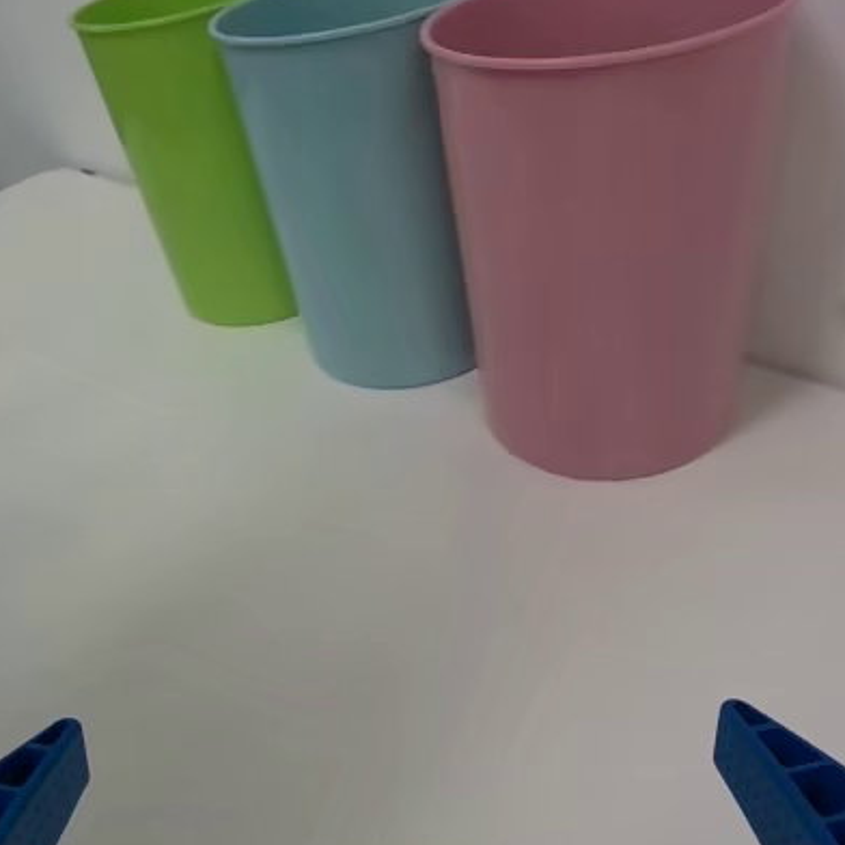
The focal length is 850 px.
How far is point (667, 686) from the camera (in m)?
0.368
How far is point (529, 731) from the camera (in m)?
0.363
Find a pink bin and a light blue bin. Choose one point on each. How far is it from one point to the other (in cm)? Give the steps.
Pink bin: at (608, 175), depth ≈ 35.5 cm
Light blue bin: at (339, 108), depth ≈ 44.4 cm
Difference in the image plane ≈ 13.8 cm
Depth difference = 44.4 - 35.5 = 8.9 cm
Total distance = √(difference in the image plane² + depth difference²) = √(13.8² + 8.9²) = 16.4 cm
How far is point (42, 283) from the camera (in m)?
0.799
